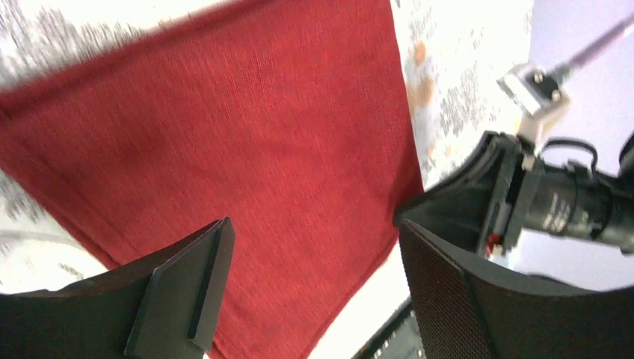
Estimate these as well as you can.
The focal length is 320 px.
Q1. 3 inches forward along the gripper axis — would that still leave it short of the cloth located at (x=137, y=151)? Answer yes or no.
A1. no

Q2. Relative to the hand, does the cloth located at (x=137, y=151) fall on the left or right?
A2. In this image, the cloth located at (x=137, y=151) sits on the gripper's left.

